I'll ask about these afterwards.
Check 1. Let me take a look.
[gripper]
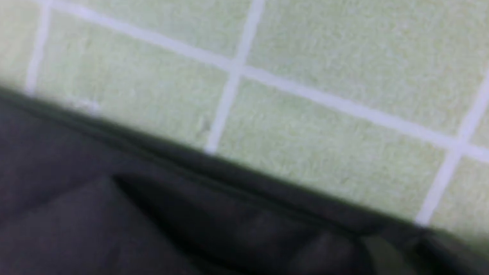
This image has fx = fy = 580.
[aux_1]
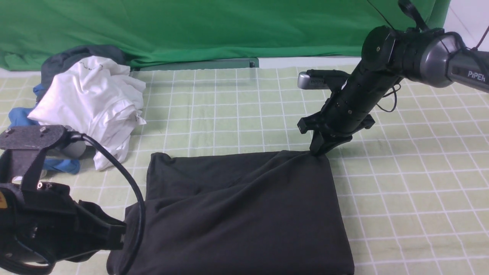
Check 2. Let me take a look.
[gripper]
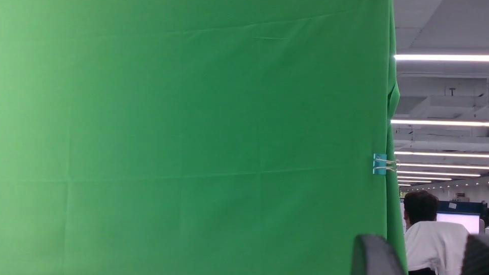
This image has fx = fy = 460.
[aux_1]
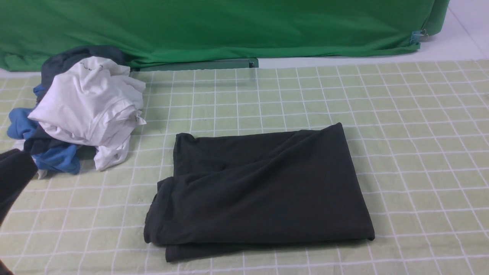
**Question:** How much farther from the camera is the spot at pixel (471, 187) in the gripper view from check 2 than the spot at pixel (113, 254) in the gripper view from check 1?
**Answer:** 504.2 cm.

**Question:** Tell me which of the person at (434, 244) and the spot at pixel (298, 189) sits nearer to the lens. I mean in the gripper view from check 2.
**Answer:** The spot at pixel (298, 189).

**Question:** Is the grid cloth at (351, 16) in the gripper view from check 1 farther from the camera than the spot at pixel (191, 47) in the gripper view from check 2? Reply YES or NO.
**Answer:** NO.

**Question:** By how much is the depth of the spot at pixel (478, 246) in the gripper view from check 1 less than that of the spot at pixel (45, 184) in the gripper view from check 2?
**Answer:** 66.7 cm.

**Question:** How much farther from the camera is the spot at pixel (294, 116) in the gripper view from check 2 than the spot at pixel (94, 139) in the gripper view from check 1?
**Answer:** 61.5 cm.

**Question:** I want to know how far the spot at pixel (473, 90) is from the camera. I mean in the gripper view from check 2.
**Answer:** 403.7 cm.

